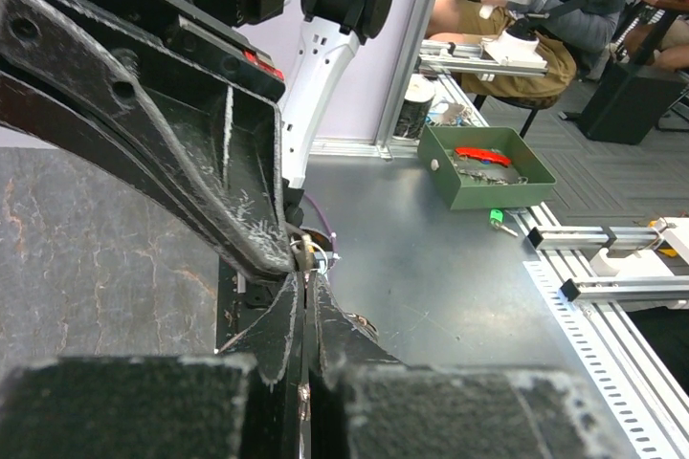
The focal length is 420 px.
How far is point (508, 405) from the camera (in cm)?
3.1
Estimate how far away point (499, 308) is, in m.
0.612
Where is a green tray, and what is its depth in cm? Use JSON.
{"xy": [467, 193], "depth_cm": 72.6}
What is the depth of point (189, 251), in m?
0.607
